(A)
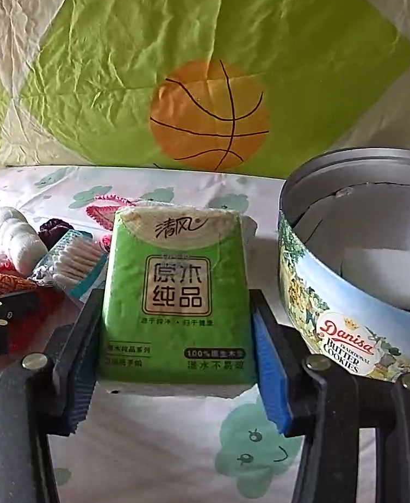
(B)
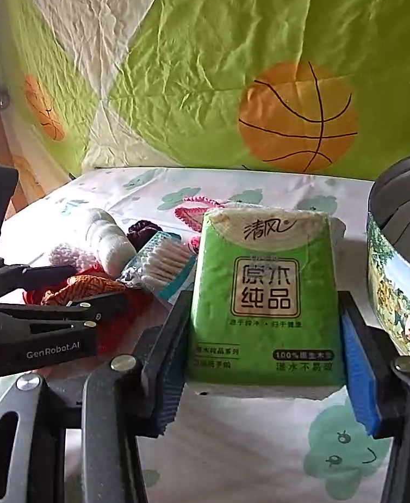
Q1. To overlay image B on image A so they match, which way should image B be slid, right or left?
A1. left

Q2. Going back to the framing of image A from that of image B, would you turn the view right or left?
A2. right

